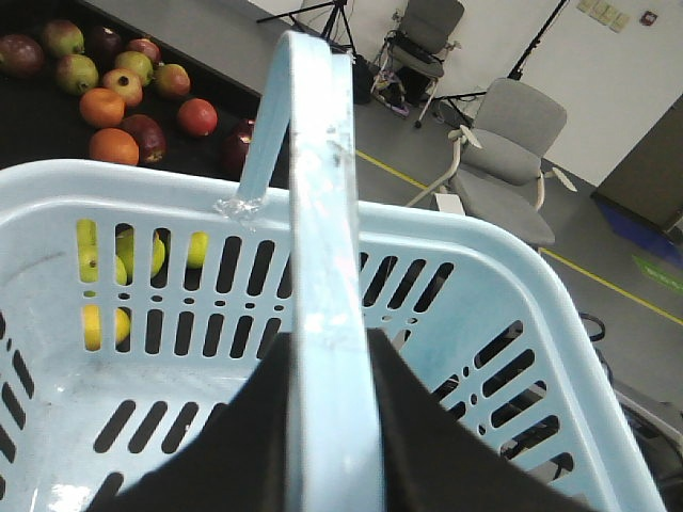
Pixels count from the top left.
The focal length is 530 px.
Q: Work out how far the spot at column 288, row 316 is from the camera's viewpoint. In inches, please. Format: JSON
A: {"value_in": 12.0}
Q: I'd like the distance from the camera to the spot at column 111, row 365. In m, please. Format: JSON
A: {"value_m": 0.328}
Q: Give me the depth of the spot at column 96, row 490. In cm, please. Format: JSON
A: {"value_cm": 28.9}
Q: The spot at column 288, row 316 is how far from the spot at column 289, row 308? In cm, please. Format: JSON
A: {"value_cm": 0.4}
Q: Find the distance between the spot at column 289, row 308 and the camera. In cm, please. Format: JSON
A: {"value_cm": 30.5}
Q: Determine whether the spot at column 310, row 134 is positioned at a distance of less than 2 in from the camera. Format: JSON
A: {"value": false}
